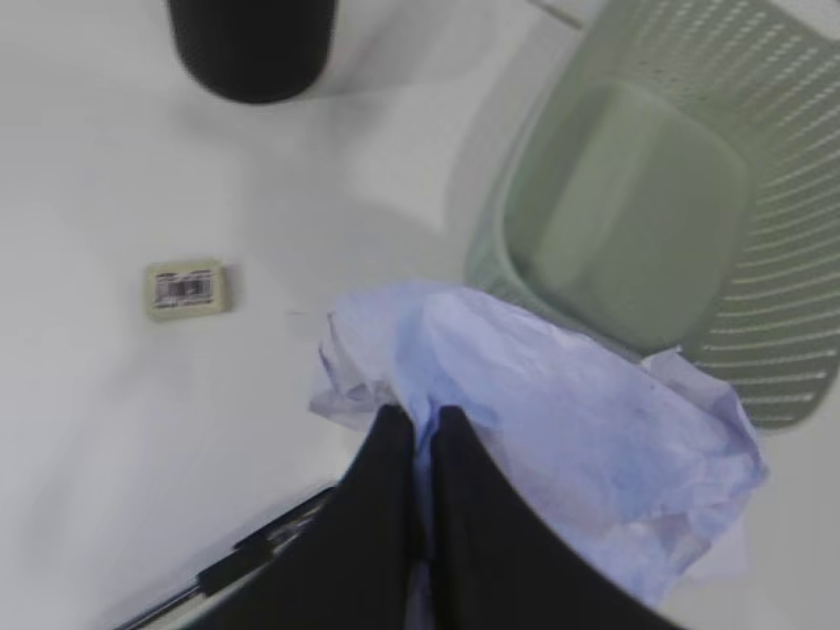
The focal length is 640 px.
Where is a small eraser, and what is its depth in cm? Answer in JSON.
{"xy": [181, 289], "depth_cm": 28.5}
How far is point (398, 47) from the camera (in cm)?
35.7
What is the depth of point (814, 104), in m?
0.335
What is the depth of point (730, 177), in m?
0.374
